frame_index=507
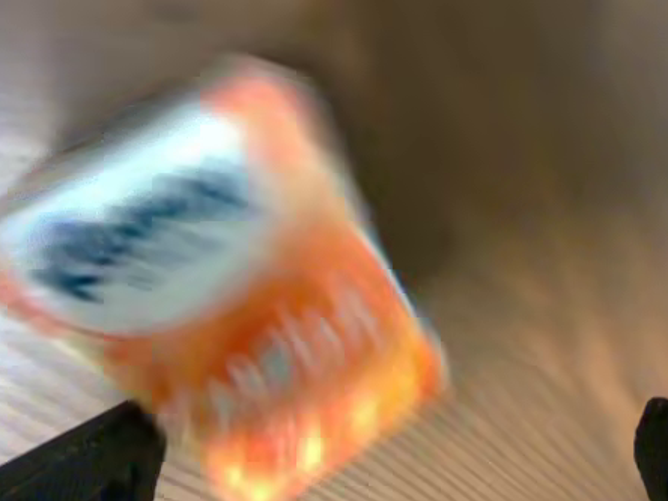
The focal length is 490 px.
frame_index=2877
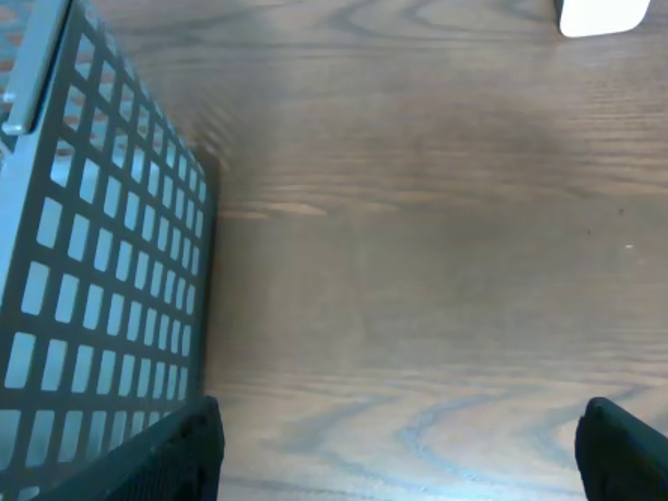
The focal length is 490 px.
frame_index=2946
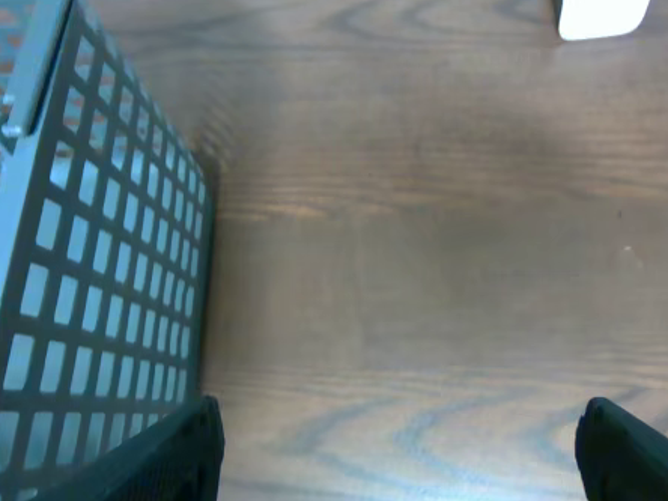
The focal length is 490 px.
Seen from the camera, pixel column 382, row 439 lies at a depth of 16.7 inches.
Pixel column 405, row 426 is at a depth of 16.6 inches.
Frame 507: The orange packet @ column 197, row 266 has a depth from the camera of 3.2 inches.
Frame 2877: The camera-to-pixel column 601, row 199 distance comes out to 17.5 inches.
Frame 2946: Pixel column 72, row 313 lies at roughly 11.2 inches from the camera.
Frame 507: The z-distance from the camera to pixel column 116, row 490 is 3.5 inches.
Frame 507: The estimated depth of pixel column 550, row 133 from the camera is 4.6 inches.
